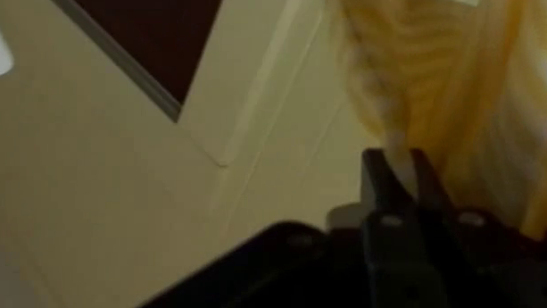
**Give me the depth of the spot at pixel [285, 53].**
36.4 in.

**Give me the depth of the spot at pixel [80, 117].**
50.4 in.

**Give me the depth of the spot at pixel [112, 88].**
47.3 in.

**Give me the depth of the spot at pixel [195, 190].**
43.5 in.

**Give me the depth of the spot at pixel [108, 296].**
51.9 in.

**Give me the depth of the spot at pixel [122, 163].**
47.9 in.

